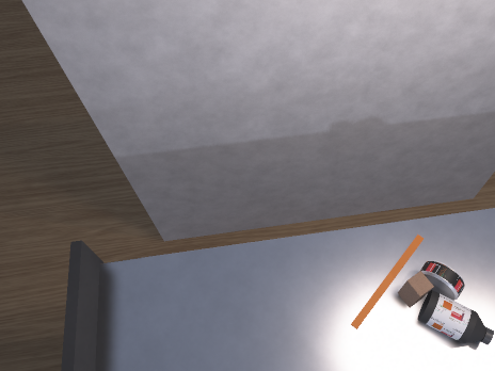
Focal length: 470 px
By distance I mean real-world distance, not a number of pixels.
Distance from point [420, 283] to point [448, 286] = 0.053 m
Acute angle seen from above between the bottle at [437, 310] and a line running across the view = 31°
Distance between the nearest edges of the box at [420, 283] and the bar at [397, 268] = 0.021 m
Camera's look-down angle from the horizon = 61°
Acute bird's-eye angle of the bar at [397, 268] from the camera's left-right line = 48°
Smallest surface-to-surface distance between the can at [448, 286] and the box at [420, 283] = 0.009 m
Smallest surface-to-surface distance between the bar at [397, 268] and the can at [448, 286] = 0.039 m
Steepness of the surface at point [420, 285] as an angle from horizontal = 1°
